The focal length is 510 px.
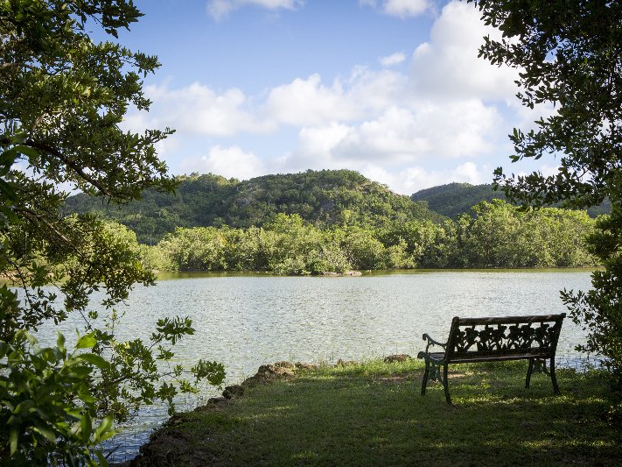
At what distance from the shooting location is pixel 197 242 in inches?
2885

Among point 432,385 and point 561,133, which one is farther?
point 432,385

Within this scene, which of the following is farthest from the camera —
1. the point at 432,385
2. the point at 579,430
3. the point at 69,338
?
the point at 69,338

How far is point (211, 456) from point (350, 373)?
15.5 ft

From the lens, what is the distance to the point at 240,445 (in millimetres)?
5569

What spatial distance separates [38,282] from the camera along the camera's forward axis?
5008 millimetres

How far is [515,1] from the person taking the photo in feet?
14.6

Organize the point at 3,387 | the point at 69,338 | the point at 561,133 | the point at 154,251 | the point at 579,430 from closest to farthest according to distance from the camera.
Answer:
the point at 3,387 → the point at 561,133 → the point at 579,430 → the point at 69,338 → the point at 154,251

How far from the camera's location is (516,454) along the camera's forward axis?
4682 millimetres

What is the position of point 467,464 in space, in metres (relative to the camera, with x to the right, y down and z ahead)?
(1.41, 2.08, 4.53)

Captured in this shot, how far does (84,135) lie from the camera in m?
4.27

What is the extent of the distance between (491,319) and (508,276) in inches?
1726

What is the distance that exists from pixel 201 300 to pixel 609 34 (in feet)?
89.3

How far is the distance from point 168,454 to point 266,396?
2.75 metres

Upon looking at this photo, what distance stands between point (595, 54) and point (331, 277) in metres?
52.4

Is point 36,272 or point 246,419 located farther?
point 246,419

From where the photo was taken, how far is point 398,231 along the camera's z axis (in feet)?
256

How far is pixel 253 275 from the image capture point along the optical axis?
58571 mm

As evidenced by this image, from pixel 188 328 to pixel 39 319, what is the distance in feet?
4.84

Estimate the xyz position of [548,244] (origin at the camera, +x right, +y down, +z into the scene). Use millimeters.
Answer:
(32035, 1545, 67746)

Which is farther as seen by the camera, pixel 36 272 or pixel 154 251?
pixel 154 251

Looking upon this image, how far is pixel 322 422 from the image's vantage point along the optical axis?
621 centimetres

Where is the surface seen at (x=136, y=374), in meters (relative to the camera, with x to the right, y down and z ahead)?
(-1.68, 1.36, 4.96)
